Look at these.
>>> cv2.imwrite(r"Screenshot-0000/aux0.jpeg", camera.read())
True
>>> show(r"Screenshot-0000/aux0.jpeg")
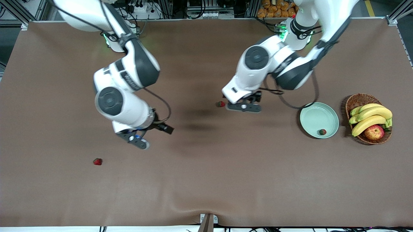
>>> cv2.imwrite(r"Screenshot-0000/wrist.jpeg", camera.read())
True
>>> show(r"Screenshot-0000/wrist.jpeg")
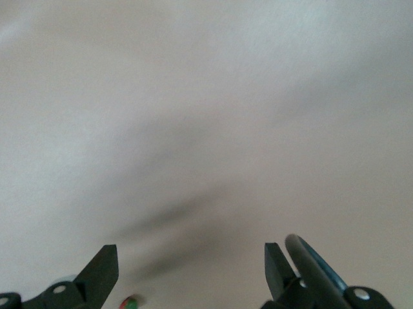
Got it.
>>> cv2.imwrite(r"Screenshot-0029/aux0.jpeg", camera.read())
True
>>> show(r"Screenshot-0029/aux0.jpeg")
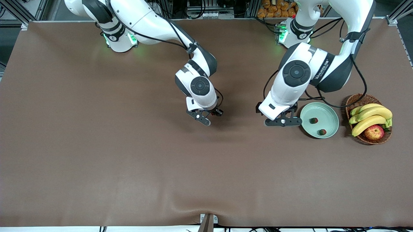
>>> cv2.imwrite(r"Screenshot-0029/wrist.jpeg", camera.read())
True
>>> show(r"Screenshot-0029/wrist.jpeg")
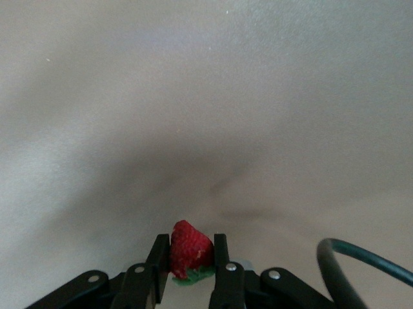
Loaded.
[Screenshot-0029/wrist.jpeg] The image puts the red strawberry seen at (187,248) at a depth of one hundred forty-two millimetres.
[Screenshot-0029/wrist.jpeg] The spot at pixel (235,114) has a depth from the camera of one hundred sixty-nine millimetres.
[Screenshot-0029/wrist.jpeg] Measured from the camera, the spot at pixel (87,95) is one hundred sixty-eight millimetres away.
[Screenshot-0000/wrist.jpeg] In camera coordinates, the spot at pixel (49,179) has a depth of four hundred eight millimetres.
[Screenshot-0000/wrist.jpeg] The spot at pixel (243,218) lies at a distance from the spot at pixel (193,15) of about three hundred sixteen millimetres.
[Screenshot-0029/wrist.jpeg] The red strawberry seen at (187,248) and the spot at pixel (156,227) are sixty-one millimetres apart.
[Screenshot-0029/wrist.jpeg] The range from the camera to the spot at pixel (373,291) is two hundred five millimetres.
